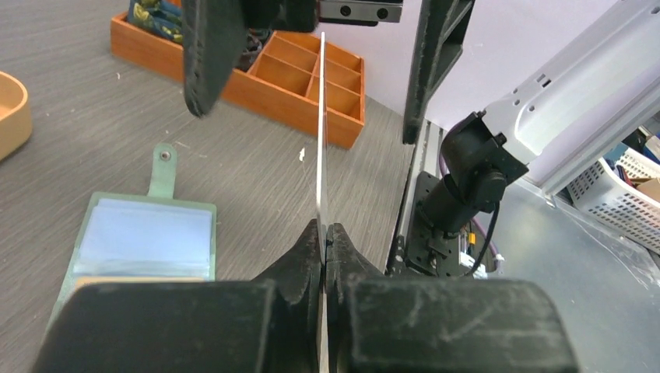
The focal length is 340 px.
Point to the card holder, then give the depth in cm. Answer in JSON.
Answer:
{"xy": [143, 242], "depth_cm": 27.1}

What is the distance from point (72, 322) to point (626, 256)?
2.823 ft

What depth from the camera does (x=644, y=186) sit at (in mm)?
693

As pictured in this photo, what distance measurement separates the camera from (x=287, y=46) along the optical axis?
573mm

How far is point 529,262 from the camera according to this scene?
49.6cm

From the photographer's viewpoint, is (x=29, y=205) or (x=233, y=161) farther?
(x=233, y=161)

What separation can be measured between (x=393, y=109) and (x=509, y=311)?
0.686 m

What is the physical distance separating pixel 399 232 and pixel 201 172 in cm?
24.8

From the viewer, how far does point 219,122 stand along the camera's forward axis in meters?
0.429

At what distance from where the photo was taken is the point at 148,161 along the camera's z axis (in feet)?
1.123

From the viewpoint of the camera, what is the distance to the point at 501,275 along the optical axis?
1.467ft

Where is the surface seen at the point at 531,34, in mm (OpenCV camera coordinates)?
(344, -264, 568)

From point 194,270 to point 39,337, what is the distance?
3.95 inches

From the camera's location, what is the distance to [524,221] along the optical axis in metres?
0.577

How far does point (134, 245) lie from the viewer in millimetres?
265

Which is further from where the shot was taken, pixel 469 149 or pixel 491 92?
pixel 491 92

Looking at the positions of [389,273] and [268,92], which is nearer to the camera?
[389,273]

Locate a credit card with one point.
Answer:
(321,140)

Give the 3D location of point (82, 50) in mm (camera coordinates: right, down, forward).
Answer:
(-310, -174, 418)
